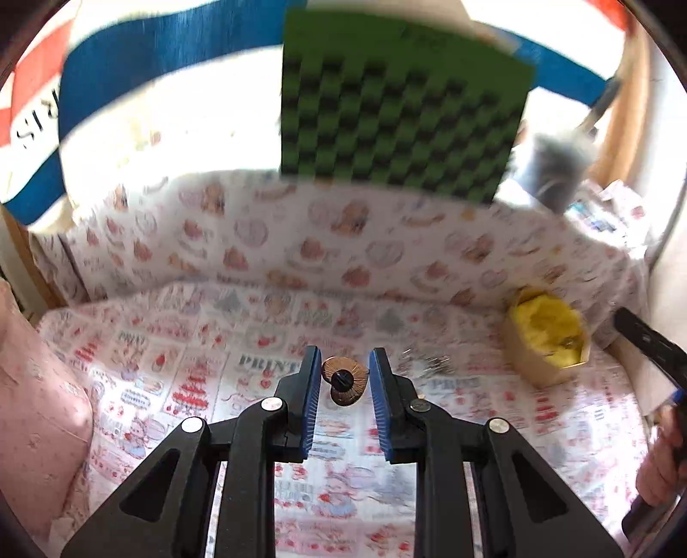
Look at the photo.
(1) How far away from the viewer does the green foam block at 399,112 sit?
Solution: Looks like 14 centimeters.
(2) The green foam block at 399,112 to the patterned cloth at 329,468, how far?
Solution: roughly 25 centimeters
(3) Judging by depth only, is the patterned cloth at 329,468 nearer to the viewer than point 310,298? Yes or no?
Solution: Yes
